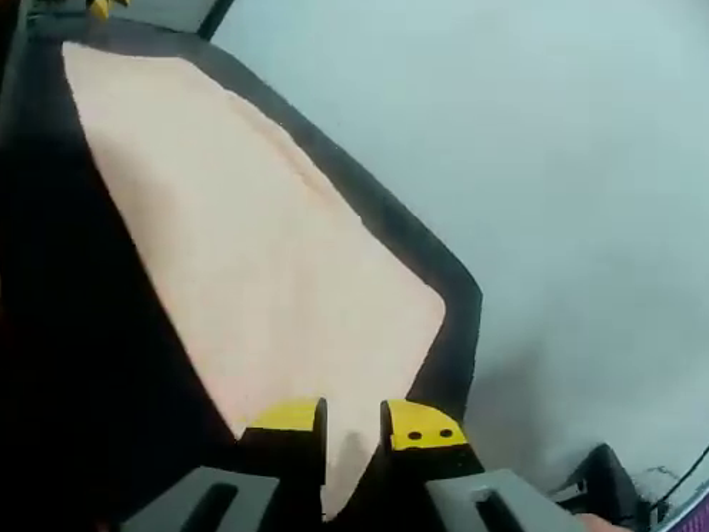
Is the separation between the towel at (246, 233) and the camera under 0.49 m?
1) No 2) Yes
2
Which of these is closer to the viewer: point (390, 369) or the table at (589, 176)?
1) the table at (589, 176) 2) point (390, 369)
2
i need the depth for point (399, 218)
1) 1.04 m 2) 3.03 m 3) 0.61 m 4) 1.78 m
3
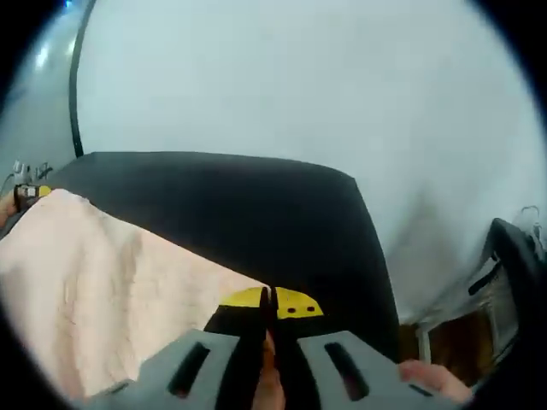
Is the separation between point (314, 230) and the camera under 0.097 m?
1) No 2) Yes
1
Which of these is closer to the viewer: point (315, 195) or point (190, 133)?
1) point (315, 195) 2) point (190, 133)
1
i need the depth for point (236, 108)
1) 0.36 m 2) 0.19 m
1
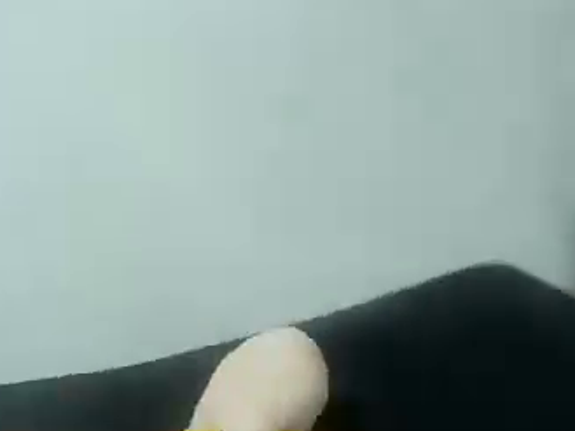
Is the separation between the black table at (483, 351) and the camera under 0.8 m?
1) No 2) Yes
2
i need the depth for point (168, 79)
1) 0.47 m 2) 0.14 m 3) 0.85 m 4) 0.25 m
1
